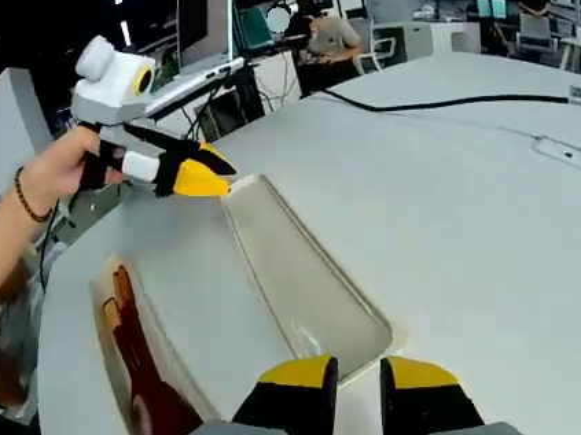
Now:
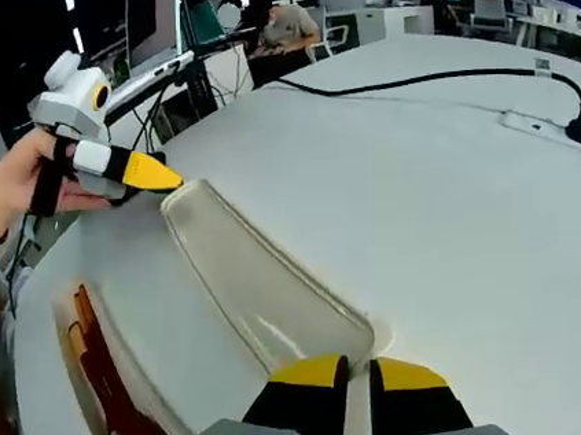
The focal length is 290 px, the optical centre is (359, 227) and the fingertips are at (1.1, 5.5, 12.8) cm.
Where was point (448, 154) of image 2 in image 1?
[479, 177]
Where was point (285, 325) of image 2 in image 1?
[315, 321]
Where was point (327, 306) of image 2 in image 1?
[357, 305]
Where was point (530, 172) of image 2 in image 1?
[555, 199]
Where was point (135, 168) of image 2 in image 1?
[184, 177]
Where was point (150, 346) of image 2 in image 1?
[184, 326]
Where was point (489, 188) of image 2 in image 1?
[514, 213]
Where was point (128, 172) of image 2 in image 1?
[178, 182]
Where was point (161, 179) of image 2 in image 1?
[210, 188]
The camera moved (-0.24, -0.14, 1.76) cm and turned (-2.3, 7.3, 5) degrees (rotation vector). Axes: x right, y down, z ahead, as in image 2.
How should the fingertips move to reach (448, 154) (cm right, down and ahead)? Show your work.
Match in image 1: (479, 177)
Lens distortion: too large to triangulate
Depth by eye ≈ 23.7 cm
Right of the camera ≈ 7.6 cm
Down from the camera ≈ -6.4 cm
Offset = (right, down, depth) − fingertips = (7.6, -6.4, 23.7) − (1.1, 5.5, 12.8) = (6.5, -11.9, 10.9) cm
Would closing now pinch that exact spot? no
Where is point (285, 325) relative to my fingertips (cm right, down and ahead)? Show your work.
Match in image 1: (315, 321)
Lens distortion: too large to triangulate
Depth by eye ≈ 14.4 cm
Right of the camera ≈ -4.0 cm
Down from the camera ≈ 5.2 cm
Offset = (right, down, depth) − fingertips = (-4.0, 5.2, 14.4) − (1.1, 5.5, 12.8) = (-5.1, -0.3, 1.6) cm
Would closing now pinch that exact spot? no
